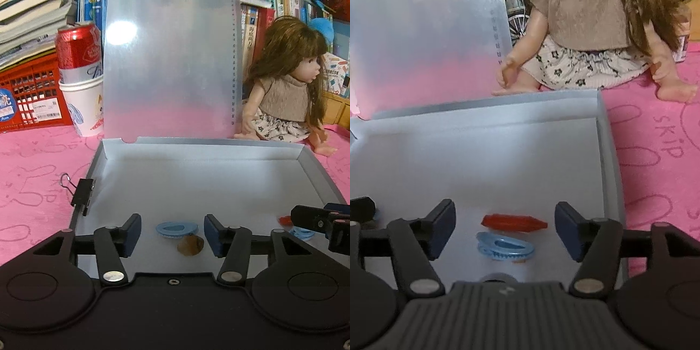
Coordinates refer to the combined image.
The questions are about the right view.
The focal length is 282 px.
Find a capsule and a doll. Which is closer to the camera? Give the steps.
Capsule: pixel (513, 222), depth: about 18.6 cm
Doll: pixel (590, 22), depth: about 26.7 cm
Compare the depths: 18.6 < 26.7
Answer: capsule
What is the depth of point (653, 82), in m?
0.28
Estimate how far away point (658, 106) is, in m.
0.25
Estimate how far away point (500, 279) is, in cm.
16.3
